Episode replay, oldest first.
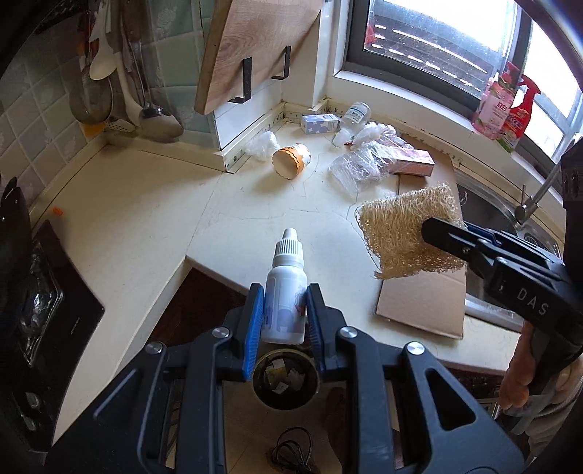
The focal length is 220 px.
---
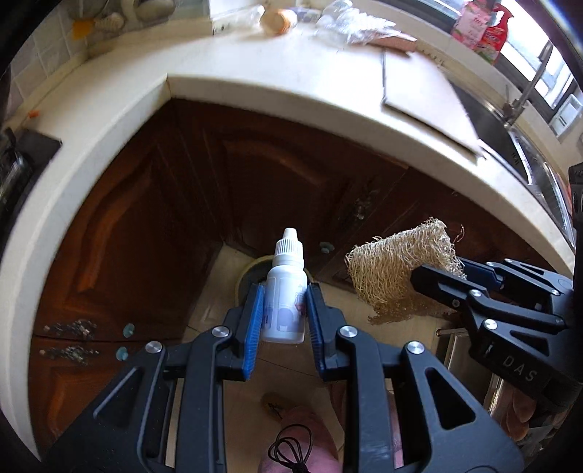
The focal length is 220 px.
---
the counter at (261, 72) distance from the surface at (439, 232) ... 274 mm
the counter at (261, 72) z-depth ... 239 mm
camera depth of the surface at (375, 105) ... 230 mm
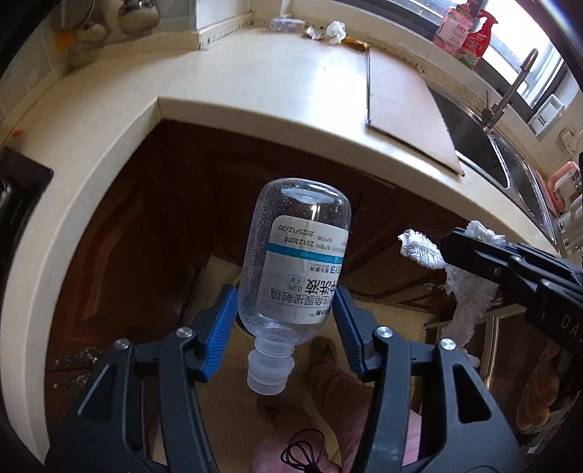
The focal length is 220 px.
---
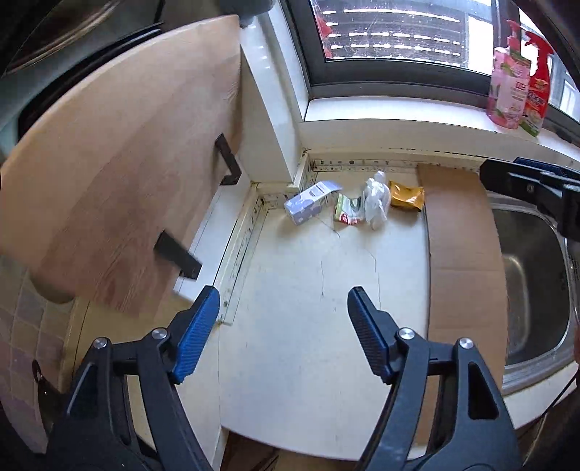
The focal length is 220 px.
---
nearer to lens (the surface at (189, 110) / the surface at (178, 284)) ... the surface at (189, 110)
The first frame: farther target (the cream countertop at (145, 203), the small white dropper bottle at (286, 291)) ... the cream countertop
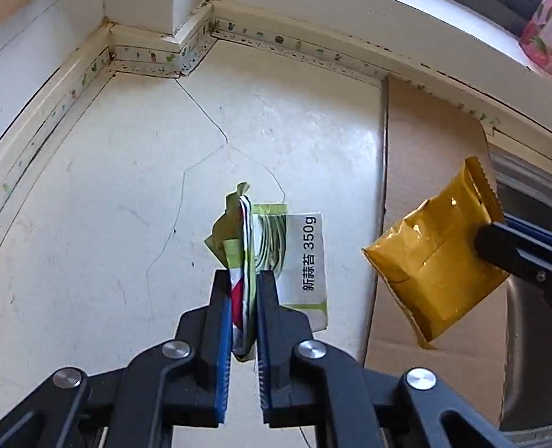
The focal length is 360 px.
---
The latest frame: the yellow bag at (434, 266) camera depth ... 157 mm
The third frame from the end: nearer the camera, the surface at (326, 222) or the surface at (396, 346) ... the surface at (396, 346)
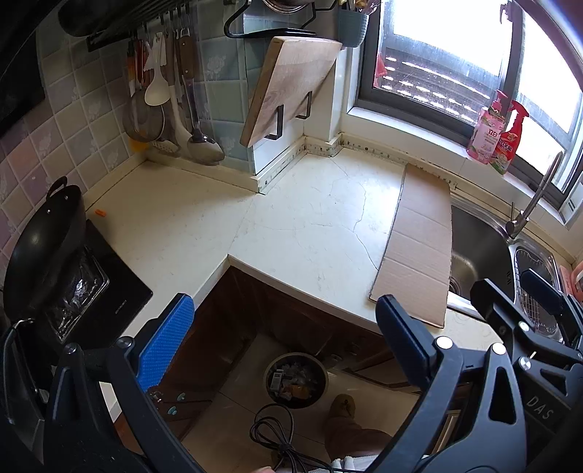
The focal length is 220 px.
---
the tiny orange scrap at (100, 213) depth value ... 538 mm
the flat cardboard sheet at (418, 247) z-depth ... 451 mm
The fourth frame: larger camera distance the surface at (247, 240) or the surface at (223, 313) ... the surface at (247, 240)
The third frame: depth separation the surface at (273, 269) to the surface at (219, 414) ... 578 mm
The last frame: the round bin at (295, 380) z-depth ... 812 mm
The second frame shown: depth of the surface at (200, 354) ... 61 mm
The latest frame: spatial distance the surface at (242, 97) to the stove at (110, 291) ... 513 mm
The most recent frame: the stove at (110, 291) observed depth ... 373 mm
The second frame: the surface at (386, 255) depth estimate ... 166 mm
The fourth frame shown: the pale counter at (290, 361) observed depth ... 297 mm
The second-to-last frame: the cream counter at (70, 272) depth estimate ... 236 mm
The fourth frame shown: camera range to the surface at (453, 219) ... 332 mm
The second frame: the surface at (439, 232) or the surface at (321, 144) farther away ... the surface at (321, 144)
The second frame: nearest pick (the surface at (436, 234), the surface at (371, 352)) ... the surface at (371, 352)
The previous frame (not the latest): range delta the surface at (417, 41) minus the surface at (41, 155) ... 127 mm
